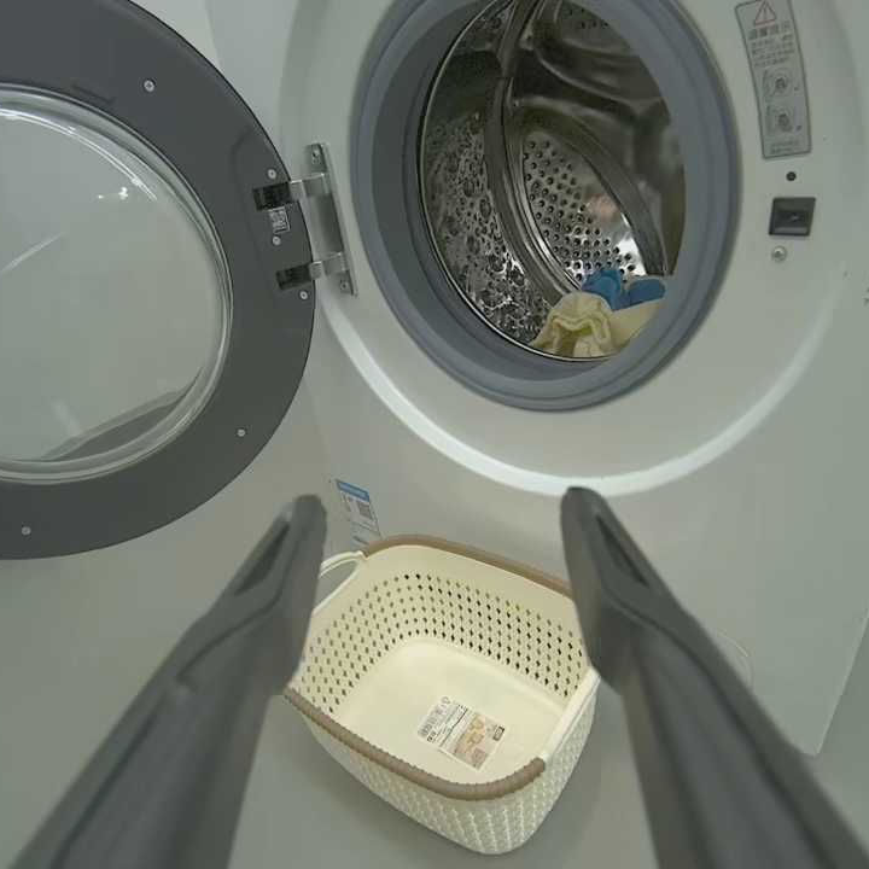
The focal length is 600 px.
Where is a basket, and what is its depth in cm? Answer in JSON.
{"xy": [398, 628], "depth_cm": 66.8}
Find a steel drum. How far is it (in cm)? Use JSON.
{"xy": [567, 181], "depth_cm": 68.4}
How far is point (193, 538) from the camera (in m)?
0.928
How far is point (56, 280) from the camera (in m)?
0.420
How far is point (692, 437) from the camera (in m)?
0.429
